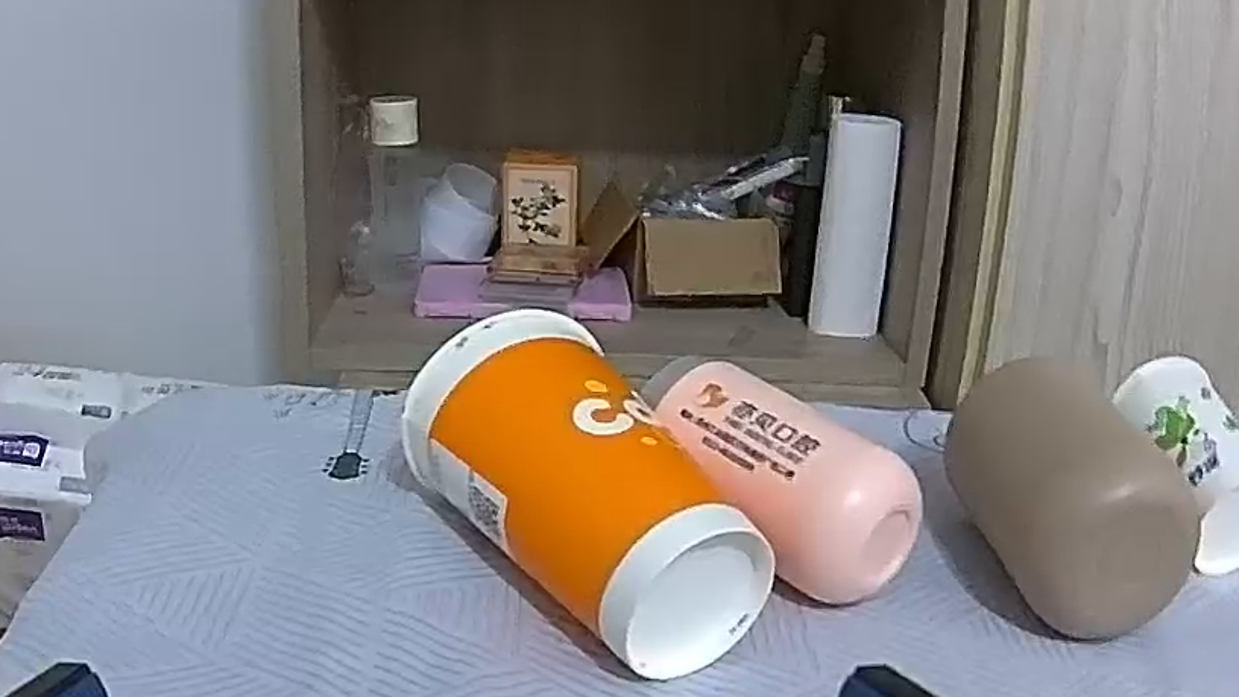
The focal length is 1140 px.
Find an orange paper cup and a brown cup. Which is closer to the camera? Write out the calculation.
Orange paper cup: at (526, 428), depth ≈ 39.2 cm
Brown cup: at (1066, 491), depth ≈ 35.5 cm
Depths: 35.5 < 39.2
Closer to the camera: brown cup
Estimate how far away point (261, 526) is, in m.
0.45
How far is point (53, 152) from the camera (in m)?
1.17
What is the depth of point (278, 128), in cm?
79.9
